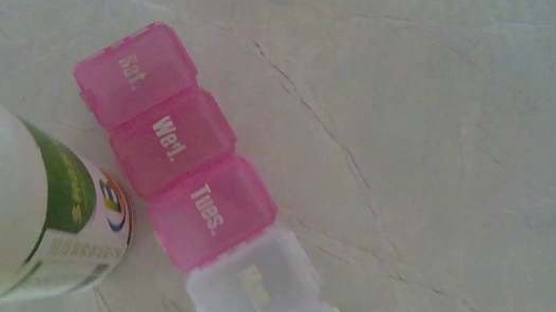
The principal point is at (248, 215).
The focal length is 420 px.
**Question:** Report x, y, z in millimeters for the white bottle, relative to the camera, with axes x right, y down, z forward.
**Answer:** (-48, 1, 86)

